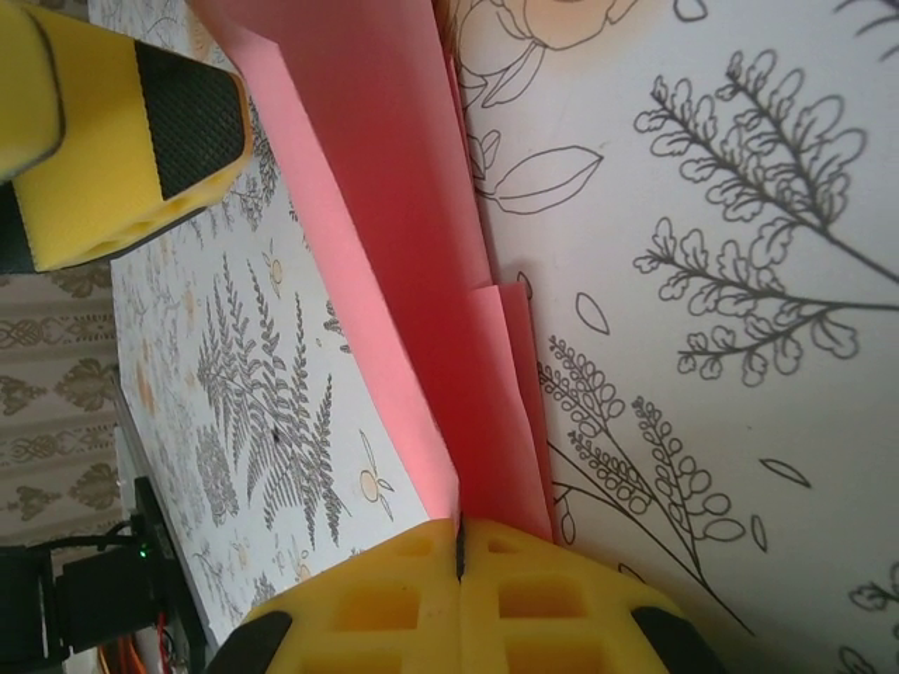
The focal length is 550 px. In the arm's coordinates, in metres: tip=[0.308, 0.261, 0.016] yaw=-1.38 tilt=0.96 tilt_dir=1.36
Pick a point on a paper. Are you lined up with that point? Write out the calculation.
Paper: pixel (354, 98)
Where the gripper would land if it went straight down: (491, 533)
Offset right in the picture ~ -0.011 m
Offset up in the picture ~ 0.074 m
Picture right, in the arm's axes = (cos(yaw), sin(yaw)) = (cos(-1.38), sin(-1.38)) = (0.190, -0.982)
Picture up, in the arm's axes = (-sin(yaw), cos(yaw)) = (0.982, 0.190)
Move = offset right * picture right + offset up * picture up = -0.011 * (0.190, -0.982) + 0.074 * (0.982, 0.190) = (0.071, 0.025) m
Target = tip + move = (0.308, 0.261) + (0.071, 0.025) = (0.379, 0.286) m
Distance to move = sqrt(0.071**2 + 0.025**2) = 0.075 m
Lined up (within 0.02 m)? 0.075 >= 0.02, so no
